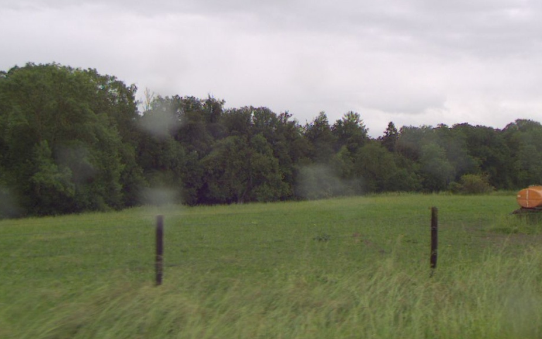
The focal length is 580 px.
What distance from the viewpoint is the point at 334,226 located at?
784 inches

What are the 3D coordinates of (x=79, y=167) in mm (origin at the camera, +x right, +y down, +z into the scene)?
(-24777, -234, 72718)

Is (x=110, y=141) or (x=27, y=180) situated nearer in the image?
(x=27, y=180)

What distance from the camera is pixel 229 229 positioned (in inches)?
749

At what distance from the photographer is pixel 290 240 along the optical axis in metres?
16.0

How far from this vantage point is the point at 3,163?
6810 cm

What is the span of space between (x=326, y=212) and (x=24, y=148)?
53848mm

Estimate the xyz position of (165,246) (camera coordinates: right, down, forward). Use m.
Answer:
(-2.71, 1.88, 14.55)

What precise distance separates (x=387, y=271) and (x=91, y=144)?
213 feet

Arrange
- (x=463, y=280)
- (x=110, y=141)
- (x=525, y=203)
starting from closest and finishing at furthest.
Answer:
1. (x=463, y=280)
2. (x=525, y=203)
3. (x=110, y=141)

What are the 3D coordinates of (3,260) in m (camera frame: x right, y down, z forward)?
(-5.68, 1.86, 11.86)

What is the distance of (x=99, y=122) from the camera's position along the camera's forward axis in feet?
230

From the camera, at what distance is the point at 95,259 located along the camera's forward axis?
12115mm

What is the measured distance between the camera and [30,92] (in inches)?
2624

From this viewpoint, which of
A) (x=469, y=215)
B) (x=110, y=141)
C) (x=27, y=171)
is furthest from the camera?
(x=110, y=141)

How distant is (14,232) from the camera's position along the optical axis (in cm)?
1941

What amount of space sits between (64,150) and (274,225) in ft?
186

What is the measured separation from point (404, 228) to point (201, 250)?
7.99 m

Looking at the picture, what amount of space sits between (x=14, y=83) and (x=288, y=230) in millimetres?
53984

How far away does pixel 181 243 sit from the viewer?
15.2 m

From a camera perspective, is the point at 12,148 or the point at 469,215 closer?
the point at 469,215

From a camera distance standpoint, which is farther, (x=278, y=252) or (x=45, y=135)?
(x=45, y=135)

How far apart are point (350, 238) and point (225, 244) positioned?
364 cm
